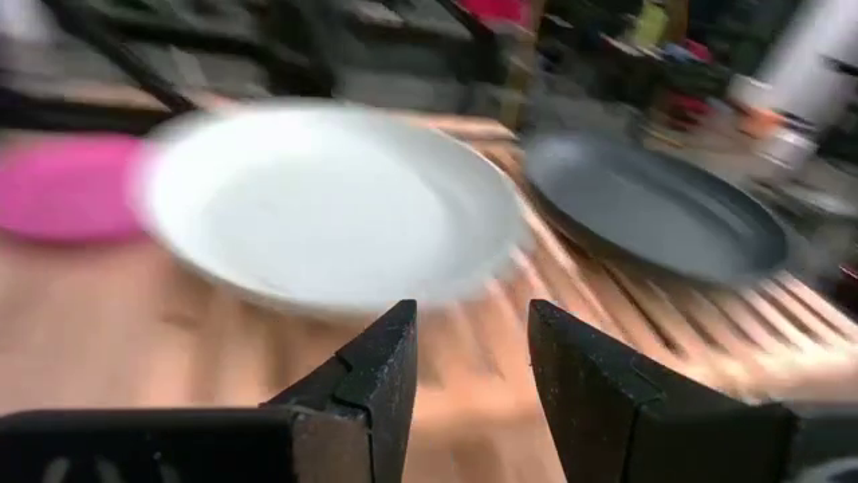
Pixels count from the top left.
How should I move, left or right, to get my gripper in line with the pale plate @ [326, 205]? Left
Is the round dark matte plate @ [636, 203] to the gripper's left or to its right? Right
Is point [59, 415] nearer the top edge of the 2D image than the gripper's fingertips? No
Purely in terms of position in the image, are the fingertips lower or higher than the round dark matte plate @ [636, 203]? Lower
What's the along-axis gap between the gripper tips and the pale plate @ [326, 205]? 14.8 cm
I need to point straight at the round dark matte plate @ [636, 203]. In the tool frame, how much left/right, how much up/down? 13.9 cm to the right, 3.3 cm down
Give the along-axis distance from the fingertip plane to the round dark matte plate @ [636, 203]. 22.3 cm
